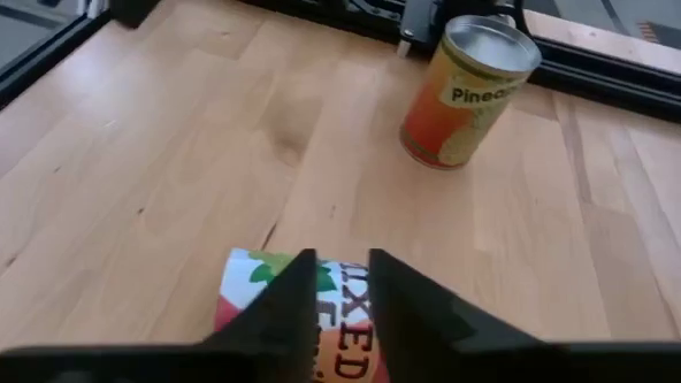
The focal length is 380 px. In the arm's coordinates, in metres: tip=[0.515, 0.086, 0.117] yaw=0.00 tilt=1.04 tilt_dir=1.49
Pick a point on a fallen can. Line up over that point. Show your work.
Fallen can: pixel (351, 327)
Going straight down, the gripper lands at: (302, 379)
Error right in the image: about 0.014 m
Error up in the image: about 0.006 m
Image right, in the arm's axes = (cos(yaw), sin(yaw)) = (cos(0.00), sin(0.00)) = (1.000, 0.000)
Image up, in the arm's axes = (-sin(yaw), cos(yaw)) = (0.000, 1.000)
Move = error right * image right + error up * image up = 0.014 * (1.000, 0.000) + 0.006 * (0.000, 1.000) = (0.014, 0.006) m
New position = tip + move = (0.515, 0.086) + (0.014, 0.006) = (0.529, 0.092) m
Distance to move = sqrt(0.014^2 + 0.006^2) = 0.015 m
Lined up to begin with (within 0.02 m)? 0.015 < 0.02, so yes
